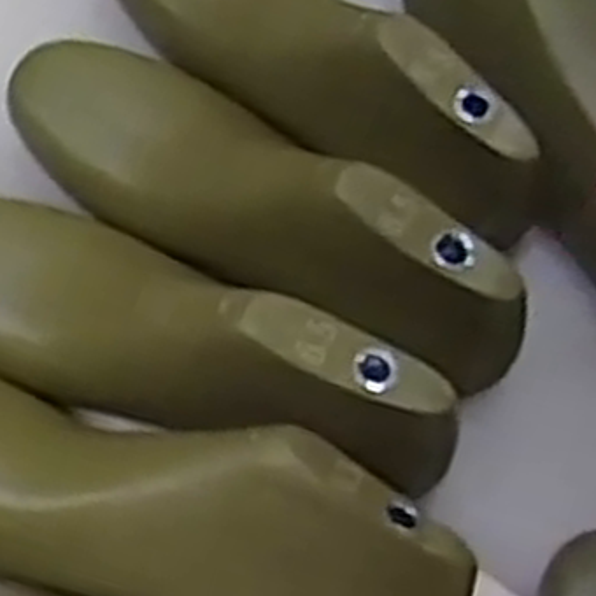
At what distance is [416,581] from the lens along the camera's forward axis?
46.9 centimetres

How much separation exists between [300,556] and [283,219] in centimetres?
12.8

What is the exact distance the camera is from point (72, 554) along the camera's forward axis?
47.9 centimetres

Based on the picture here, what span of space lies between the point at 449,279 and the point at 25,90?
203mm

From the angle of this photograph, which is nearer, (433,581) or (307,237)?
(433,581)

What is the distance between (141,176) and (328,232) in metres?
0.097

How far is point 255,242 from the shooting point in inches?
20.99

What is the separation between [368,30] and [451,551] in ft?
0.684

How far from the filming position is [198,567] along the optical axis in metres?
0.468

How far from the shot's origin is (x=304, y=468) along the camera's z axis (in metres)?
0.469

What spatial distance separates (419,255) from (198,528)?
0.429 feet

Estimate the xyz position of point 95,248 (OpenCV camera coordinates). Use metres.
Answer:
(-0.082, -0.020, 0.556)

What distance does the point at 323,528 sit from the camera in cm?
46.6

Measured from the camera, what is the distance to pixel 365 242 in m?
0.512

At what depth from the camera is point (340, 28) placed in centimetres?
55.9

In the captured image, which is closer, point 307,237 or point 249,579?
point 249,579

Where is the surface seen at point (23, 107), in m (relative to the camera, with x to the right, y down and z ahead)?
(-0.118, -0.082, 0.582)

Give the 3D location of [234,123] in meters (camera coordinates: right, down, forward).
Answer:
(-0.027, -0.074, 0.583)

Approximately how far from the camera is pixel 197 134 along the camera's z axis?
0.569m

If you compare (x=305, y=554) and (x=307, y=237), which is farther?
(x=307, y=237)

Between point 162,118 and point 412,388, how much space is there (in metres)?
0.170
